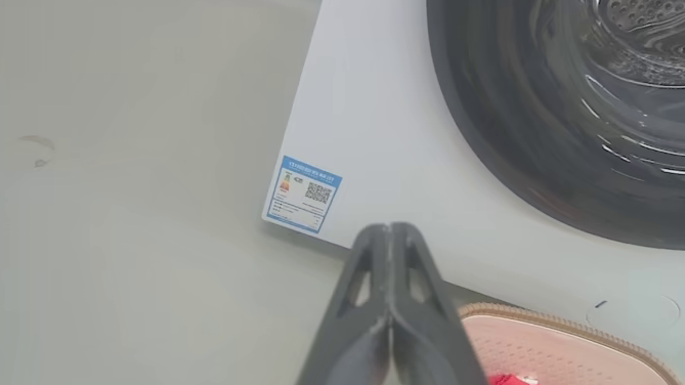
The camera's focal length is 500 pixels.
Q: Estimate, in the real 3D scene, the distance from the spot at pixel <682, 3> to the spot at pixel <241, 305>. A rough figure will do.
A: The distance is about 52 centimeters.
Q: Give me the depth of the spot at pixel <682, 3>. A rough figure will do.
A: Somewhere near 37 centimeters.
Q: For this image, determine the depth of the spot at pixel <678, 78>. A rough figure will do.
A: Its depth is about 40 centimeters.
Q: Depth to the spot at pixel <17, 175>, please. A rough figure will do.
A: The camera is 62 centimeters from the spot at pixel <17, 175>.
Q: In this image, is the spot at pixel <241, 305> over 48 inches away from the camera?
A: no
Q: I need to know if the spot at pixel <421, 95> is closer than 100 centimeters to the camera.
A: yes
